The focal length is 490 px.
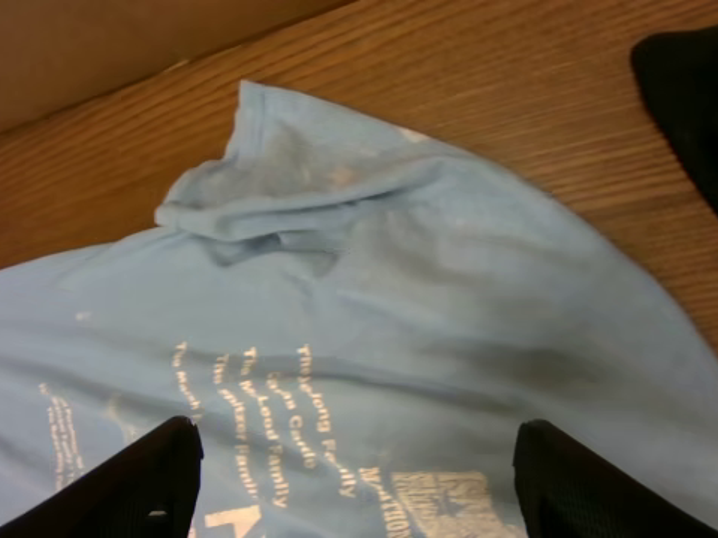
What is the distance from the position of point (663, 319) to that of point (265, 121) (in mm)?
268

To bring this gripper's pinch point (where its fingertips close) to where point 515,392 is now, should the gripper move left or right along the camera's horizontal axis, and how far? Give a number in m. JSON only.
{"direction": "right", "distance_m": 0.088}

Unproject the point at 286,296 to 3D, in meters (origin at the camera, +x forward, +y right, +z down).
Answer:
(0.317, -0.047, 0.018)

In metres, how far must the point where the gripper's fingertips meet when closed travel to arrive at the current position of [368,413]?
0.208

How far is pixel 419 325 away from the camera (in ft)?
0.953

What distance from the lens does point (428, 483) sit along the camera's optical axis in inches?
11.12

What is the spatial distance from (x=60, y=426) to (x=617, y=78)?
44.4cm

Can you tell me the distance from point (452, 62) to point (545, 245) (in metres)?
0.125

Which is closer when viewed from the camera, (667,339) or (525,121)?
(667,339)

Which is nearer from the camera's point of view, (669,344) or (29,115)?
(669,344)

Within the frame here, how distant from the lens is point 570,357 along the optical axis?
0.264 m

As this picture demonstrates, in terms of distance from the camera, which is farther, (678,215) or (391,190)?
(391,190)

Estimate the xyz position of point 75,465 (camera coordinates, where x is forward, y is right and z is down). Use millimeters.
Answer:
(358, -211, 146)

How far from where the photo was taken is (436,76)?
29.8 cm

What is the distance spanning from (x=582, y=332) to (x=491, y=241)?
0.070 metres

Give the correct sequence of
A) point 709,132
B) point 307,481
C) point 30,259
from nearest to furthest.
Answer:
1. point 709,132
2. point 307,481
3. point 30,259

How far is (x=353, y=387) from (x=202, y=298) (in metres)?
0.123

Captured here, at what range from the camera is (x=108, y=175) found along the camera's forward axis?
0.369 metres

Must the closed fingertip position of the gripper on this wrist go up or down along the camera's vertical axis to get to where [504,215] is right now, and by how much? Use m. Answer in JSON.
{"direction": "up", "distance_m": 0.065}

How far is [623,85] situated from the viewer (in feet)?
0.872

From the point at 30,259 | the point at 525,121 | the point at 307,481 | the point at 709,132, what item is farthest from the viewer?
the point at 30,259

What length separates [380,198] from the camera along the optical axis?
0.303 metres

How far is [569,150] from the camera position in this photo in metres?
0.272

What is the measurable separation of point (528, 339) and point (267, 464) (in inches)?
7.15

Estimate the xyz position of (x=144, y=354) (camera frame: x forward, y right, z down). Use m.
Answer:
(0.347, -0.154, 0.062)

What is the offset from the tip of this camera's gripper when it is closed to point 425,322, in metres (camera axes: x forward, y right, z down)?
(0.195, 0.040, -0.003)

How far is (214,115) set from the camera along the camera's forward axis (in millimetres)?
344
